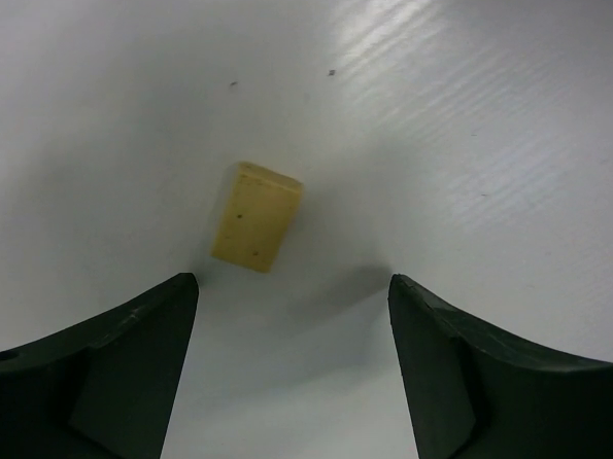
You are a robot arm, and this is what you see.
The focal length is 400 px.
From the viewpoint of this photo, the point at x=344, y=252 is 14.8 centimetres away.
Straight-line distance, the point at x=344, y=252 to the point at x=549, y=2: 9.8 centimetres.
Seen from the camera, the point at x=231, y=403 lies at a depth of 17.8 centimetres.
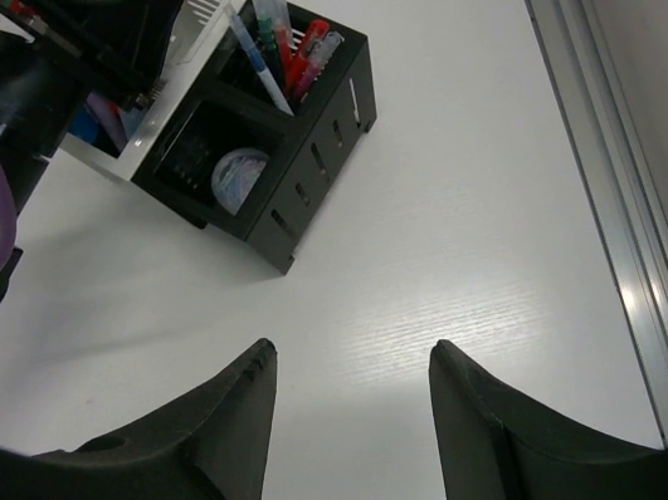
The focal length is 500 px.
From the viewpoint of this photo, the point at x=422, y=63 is 52.1 centimetres away.
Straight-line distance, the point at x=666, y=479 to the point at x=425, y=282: 43.4 centimetres.
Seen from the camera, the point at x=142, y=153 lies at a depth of 39.0 centimetres.
